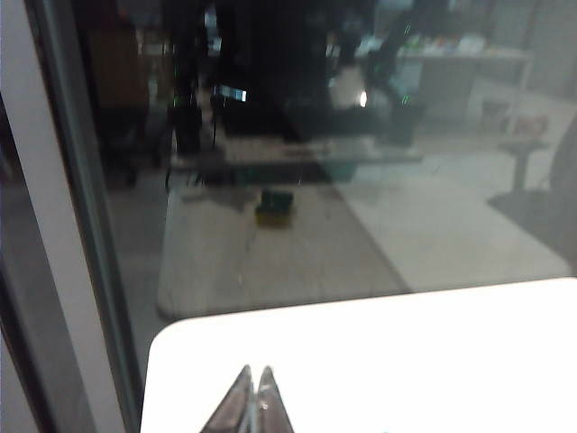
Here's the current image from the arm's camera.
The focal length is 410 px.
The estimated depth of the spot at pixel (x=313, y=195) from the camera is 520 mm.
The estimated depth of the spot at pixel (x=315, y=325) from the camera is 565 mm.
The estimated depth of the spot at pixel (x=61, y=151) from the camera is 380 mm.
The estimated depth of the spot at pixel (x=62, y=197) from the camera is 396 mm.
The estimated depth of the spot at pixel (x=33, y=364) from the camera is 531 mm.
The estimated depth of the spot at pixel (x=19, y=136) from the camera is 363 mm.
